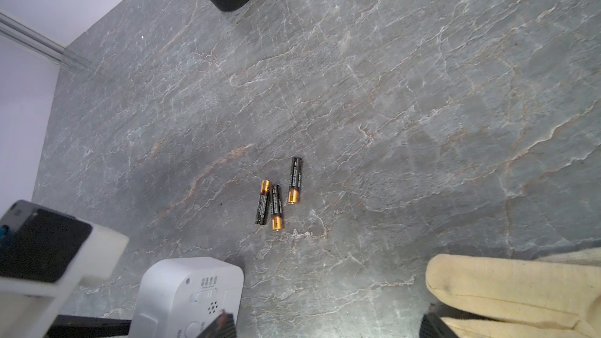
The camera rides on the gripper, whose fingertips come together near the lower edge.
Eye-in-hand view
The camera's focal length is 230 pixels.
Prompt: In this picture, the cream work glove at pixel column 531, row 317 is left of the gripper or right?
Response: That's right.

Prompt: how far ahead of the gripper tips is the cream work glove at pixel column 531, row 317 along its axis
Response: That'd be 1.4 inches.

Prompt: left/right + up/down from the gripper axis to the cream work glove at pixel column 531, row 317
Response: Move the gripper 4.9 inches to the right and 1.5 inches down.

